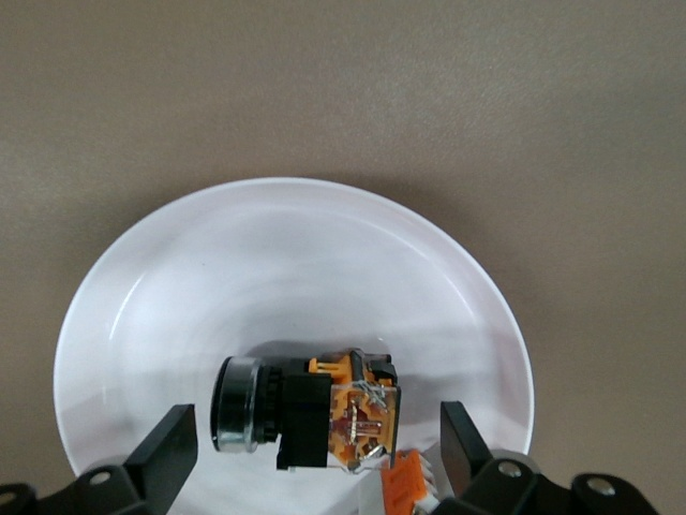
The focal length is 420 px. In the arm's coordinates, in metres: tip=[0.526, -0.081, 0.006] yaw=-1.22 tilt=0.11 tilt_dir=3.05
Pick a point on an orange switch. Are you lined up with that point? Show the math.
Orange switch: at (312, 413)
Spot straight below the gripper: (318, 410)
Error right in the image ≈ -0.001 m
Error up in the image ≈ 0.007 m
Image right, in the arm's axes = (cos(yaw), sin(yaw)) = (cos(-1.22), sin(-1.22)) = (0.344, -0.939)
Image up, in the arm's axes = (-sin(yaw), cos(yaw)) = (0.939, 0.344)
Move = error right · image right + error up · image up = -0.001 · (0.344, -0.939) + 0.007 · (0.939, 0.344) = (0.006, 0.003) m
Target = tip + move = (0.526, -0.081) + (0.006, 0.003) = (0.532, -0.078) m
Distance to move = √(0.006² + 0.003²) = 0.007 m
Lined up (within 0.02 m)? 0.007 < 0.02, so yes
